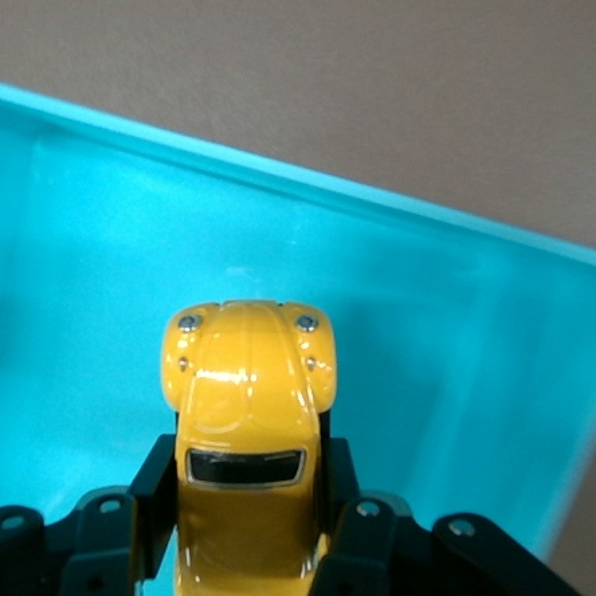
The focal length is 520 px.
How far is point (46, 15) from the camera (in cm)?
23.3
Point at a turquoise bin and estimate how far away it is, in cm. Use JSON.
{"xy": [34, 234], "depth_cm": 24.7}
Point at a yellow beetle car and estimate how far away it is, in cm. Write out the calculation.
Pixel: (249, 376)
Endpoints: (176, 452), (320, 452)
Size in the image = 320 − 176 = 144 px
True size ≈ 3.8 cm
Depth = focal length × true size / size in the image = 520 × 3.8 / 144 = 13.7 cm
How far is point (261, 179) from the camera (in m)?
0.23
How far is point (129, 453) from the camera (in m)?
0.27
